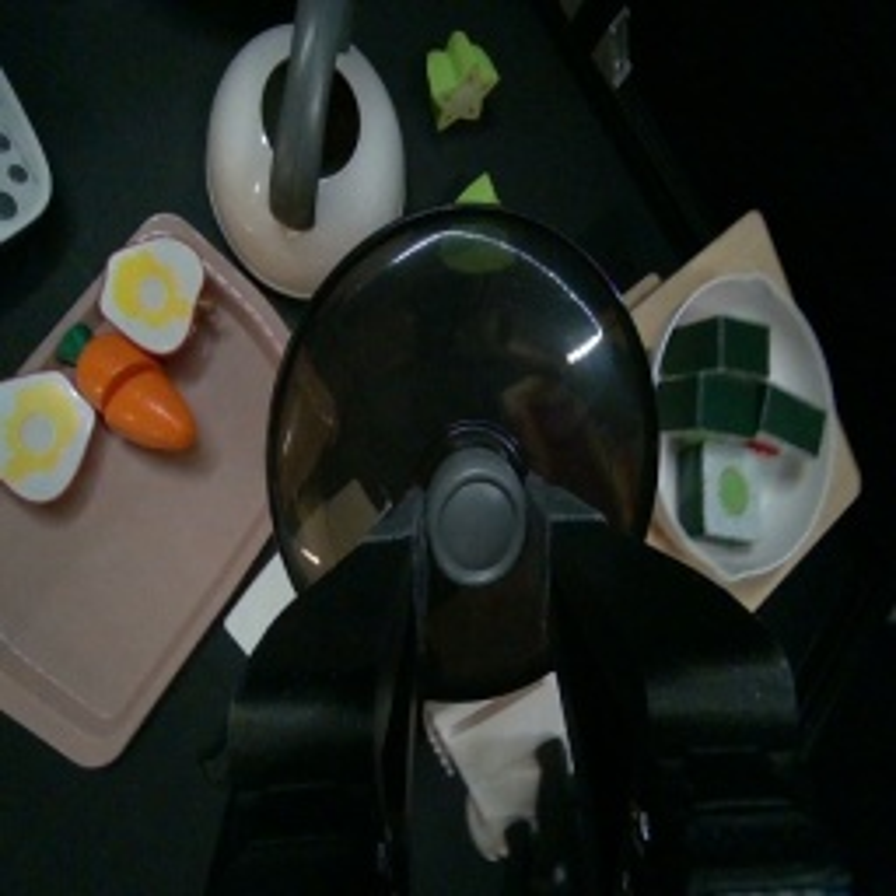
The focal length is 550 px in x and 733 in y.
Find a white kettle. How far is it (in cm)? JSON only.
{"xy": [334, 180], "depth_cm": 34.4}
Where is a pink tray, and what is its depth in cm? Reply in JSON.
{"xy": [110, 586], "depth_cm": 35.6}
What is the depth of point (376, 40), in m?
0.434
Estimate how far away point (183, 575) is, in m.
0.363
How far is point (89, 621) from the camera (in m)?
0.351
